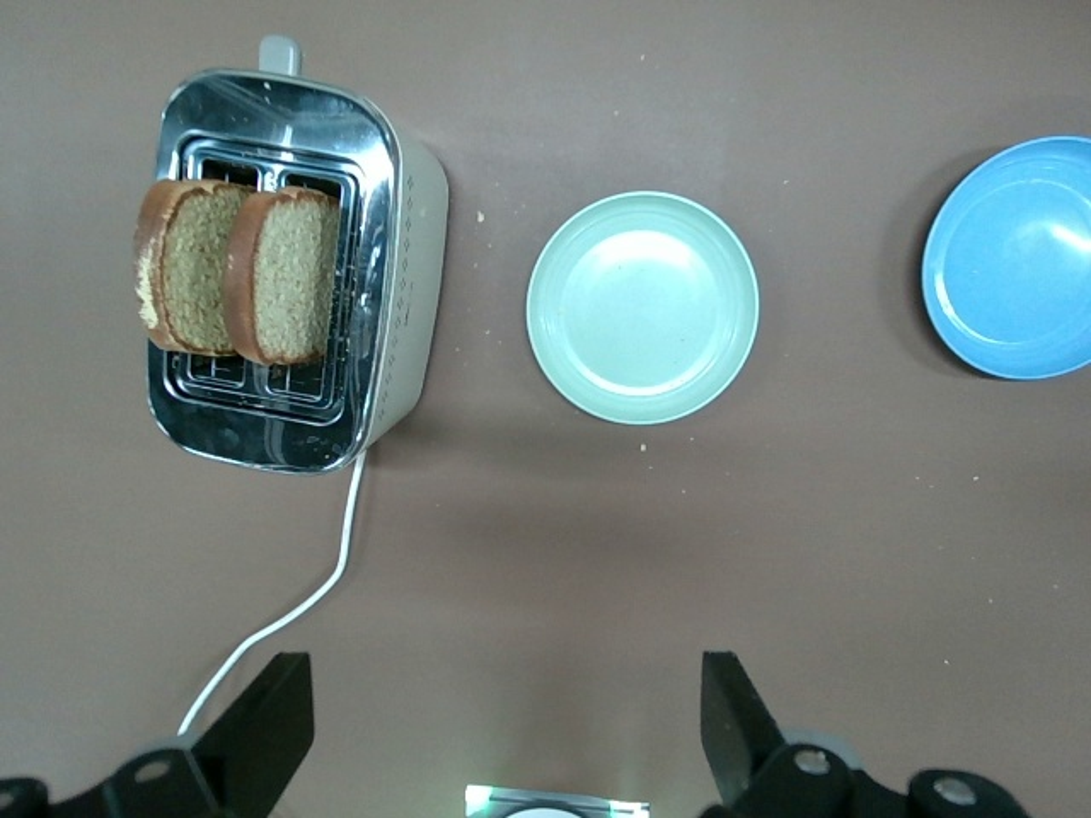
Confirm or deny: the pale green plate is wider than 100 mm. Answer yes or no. Yes
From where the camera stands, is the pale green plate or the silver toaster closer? The silver toaster
